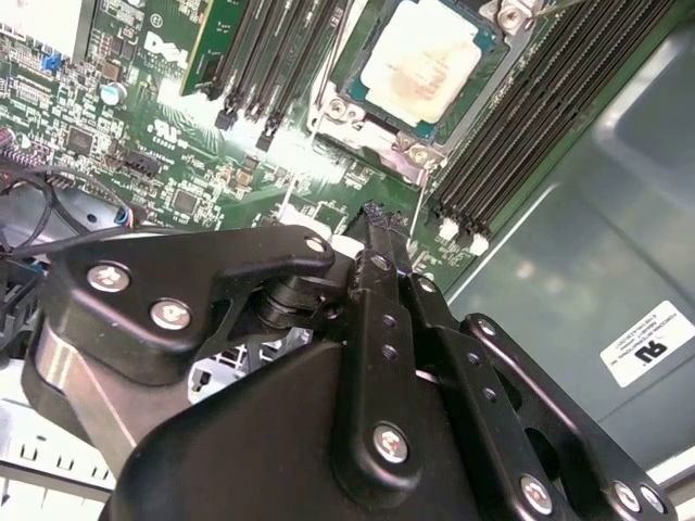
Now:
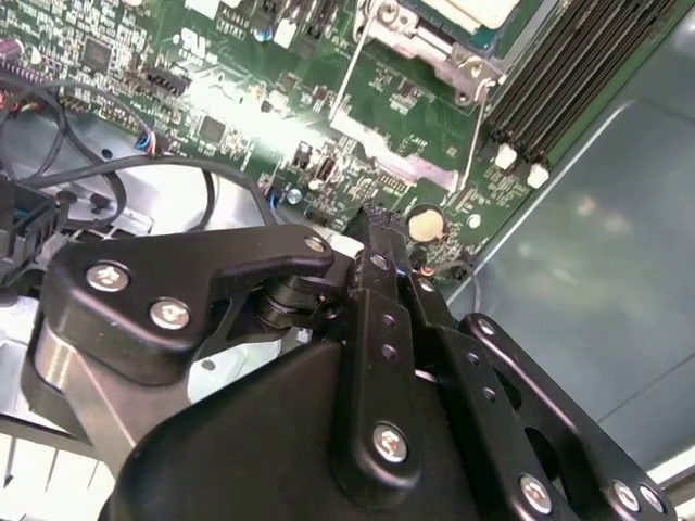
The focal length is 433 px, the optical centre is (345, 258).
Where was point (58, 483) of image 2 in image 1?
[52, 500]
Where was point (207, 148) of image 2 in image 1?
[182, 217]
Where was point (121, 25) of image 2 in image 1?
[100, 117]
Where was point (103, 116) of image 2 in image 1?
[87, 191]
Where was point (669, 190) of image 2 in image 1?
[579, 276]
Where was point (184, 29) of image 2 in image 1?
[156, 120]
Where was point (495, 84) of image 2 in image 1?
[437, 166]
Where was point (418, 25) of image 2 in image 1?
[365, 118]
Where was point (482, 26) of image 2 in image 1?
[422, 121]
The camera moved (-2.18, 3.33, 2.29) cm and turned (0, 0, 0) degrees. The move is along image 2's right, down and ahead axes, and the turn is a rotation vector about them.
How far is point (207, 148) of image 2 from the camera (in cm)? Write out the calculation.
Same point in image 1: (182, 217)
Lens distortion: small
Without the rotation = (182, 217) rotated by (0, 0, 0) degrees = (182, 217)
Shift in y = 217 - 148 = 69 px
Pixels from centre = 217 - 258 = -41 px
Depth = (focal length × move down - pixels from centre × move ahead) / shift = (433 × 3.33 - (-41) × 2.29) / 69 = (1441.89 - (-93.89)) / 69 = 1535.78 / 69 = 22.3 cm
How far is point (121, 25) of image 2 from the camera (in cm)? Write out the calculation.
Same point in image 1: (100, 117)
Lens distortion: small
Without the rotation = (100, 117) rotated by (0, 0, 0) degrees = (100, 117)
Shift in y = 117 - 25 = 92 px
Pixels from centre = 117 - 258 = -141 px
Depth = (focal length × move down - pixels from centre × move ahead) / shift = (433 × 3.33 - (-141) × 2.29) / 92 = (1441.89 - (-322.89)) / 92 = 1764.78 / 92 = 19.2 cm
